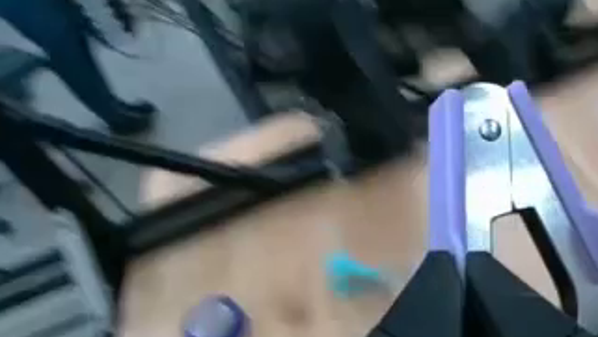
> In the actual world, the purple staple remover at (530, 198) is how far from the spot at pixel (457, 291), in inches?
1.8 in.
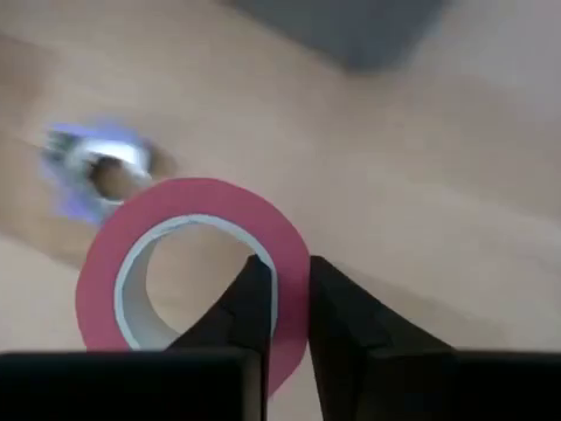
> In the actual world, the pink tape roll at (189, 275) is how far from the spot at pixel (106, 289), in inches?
3.2 in.
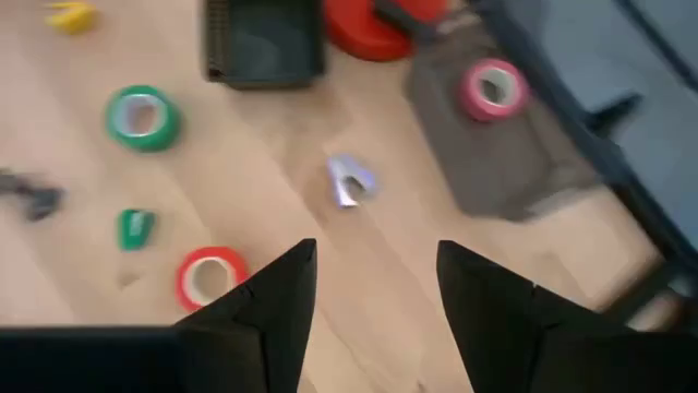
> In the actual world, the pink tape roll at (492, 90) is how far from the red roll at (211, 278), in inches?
13.9 in.
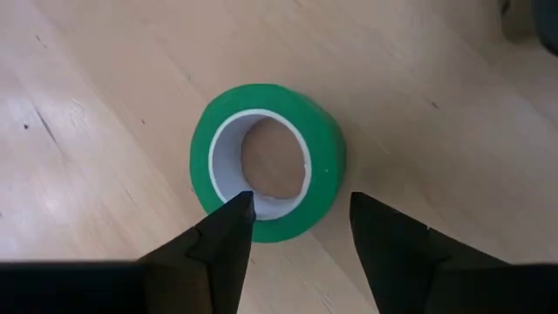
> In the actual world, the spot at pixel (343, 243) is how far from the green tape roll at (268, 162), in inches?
1.9 in.
